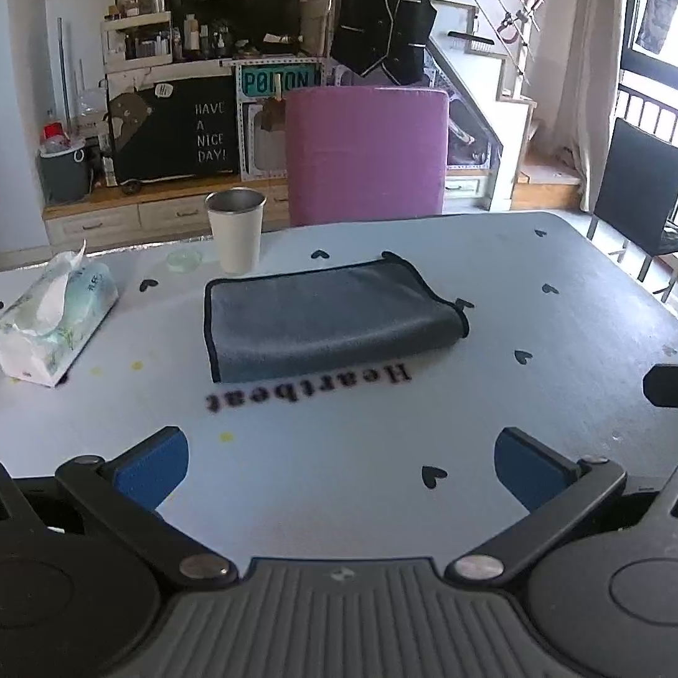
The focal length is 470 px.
Would the tissue pack need a longer hook than the metal-lined cup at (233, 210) to pull it in to the camera? no
When painting this scene from back to front, would the tissue pack be painted before the metal-lined cup? no
After a horizontal flip (left swapped with right), which half of the image would the tissue pack be in, right or left? right
Bucketing x into two bins where bin 0 is the right half, which does the tissue pack fall in, column 0 or column 1? column 1
